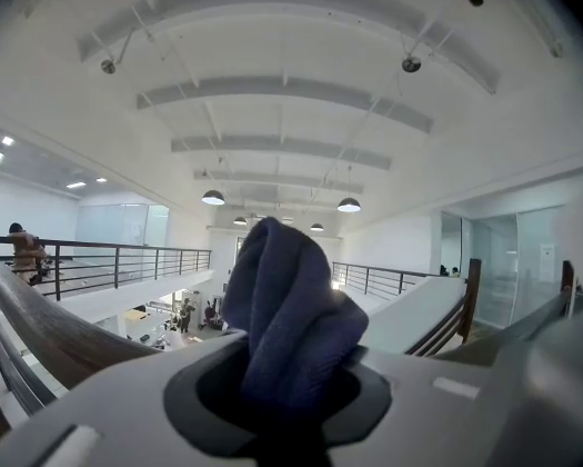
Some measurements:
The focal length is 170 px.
Prompt: Say the depth of the point at (x=359, y=227). In m, please.
Response: Somewhere near 5.16 meters.

Prompt: Depth estimate for the point at (x=153, y=158), please. In m, please.
Response: 2.70 meters.

Prompt: How far into the scene is the point at (x=186, y=116), counting from the camera? In m, please.
Response: Close to 2.41 meters.

